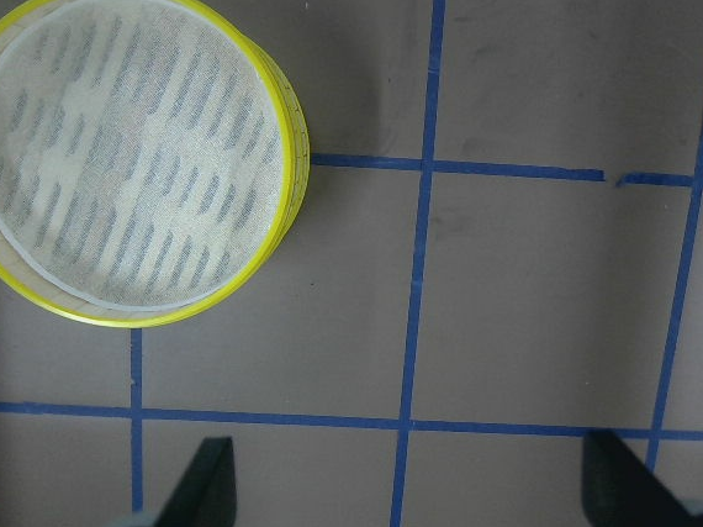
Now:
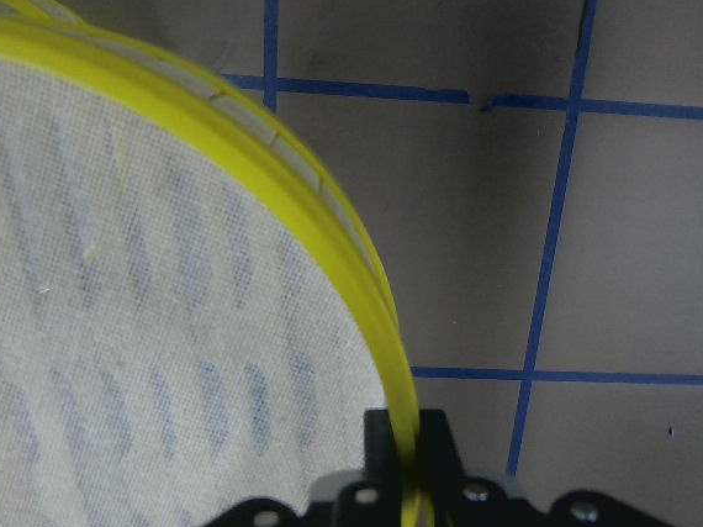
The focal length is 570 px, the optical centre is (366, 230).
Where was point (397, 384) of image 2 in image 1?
moved
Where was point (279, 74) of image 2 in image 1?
[435, 157]
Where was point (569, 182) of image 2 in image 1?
[694, 251]
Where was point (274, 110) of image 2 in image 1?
[429, 188]
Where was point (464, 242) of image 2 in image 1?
[597, 307]
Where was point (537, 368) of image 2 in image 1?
[664, 427]
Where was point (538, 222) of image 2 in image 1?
[666, 289]
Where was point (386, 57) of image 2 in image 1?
[531, 141]
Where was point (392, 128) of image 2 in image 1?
[534, 204]
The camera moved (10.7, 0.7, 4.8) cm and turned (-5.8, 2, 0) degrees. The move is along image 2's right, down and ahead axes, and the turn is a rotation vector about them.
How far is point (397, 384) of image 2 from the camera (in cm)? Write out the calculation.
In image 1: it moved, so can't triangulate
Depth by eye ≈ 13.9 cm
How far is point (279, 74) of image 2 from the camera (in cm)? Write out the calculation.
In image 1: (435, 157)
Lens distortion: small
With the camera's turn undone = (435, 157) rotated by (5.8, -2, 0) degrees = (416, 98)
Disparity in x = 416 - 279 = 137 px
Pixels from centre = 416 - 366 = 50 px
Depth = (focal length · move right - pixels from centre · move ahead) / disparity = (570 · 10.7 - 50 · 4.8) / 137 = (6099 - 240) / 137 = 5859 / 137 = 42.8 cm
